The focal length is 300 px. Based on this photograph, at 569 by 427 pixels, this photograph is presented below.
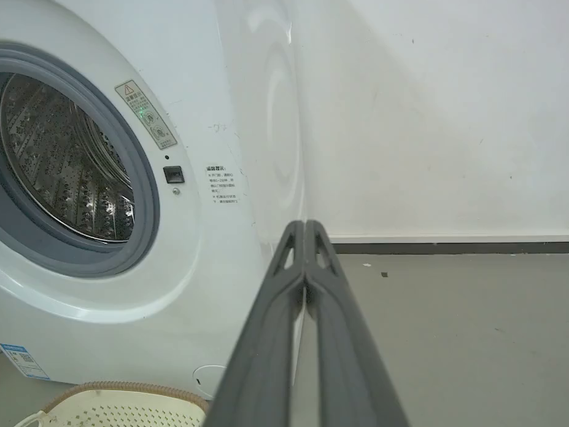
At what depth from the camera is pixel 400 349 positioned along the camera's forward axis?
659mm

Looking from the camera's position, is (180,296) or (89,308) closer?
(180,296)

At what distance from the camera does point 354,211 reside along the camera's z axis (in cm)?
91.4

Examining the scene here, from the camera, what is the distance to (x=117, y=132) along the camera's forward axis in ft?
1.200

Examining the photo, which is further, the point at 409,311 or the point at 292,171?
the point at 409,311

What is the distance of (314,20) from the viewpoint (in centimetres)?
70.4

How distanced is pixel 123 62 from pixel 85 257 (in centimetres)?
34.7

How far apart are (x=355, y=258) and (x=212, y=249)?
66.4cm

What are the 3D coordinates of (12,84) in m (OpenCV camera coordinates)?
(-0.425, -0.202, 0.470)

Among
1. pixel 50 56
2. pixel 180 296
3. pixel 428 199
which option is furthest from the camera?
pixel 428 199

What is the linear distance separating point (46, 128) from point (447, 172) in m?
0.940

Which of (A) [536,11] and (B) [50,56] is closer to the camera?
(B) [50,56]

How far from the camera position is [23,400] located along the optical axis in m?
0.665

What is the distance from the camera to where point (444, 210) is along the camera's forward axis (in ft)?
2.824

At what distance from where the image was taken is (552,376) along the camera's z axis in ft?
1.802

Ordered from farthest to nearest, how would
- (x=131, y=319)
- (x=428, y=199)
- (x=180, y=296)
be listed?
(x=428, y=199), (x=131, y=319), (x=180, y=296)

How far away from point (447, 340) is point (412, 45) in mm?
694

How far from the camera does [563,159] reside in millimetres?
743

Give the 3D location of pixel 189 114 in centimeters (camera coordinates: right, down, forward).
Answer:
(-10.0, -10.4, 32.1)

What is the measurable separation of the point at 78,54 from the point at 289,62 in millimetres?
417

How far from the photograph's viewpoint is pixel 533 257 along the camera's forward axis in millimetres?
854

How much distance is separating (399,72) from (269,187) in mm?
515

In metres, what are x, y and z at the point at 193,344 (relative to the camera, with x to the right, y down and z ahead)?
(-0.152, 0.218, 0.506)
